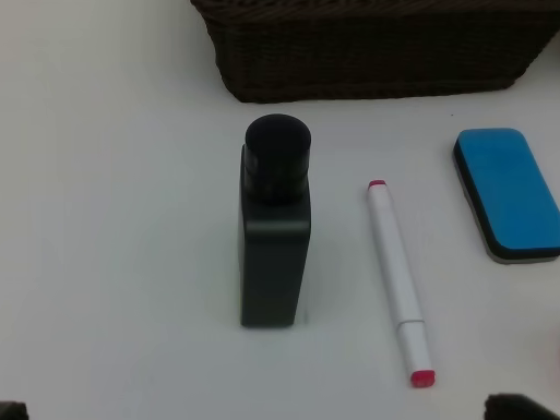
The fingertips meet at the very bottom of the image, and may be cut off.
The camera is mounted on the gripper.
Are the gripper and the pump bottle near (x=273, y=226) aligned to within 0.03 m?
No
Advance the TCP 0.4 m along its approach direction: would it remain short of the pump bottle near (x=273, y=226)?
No
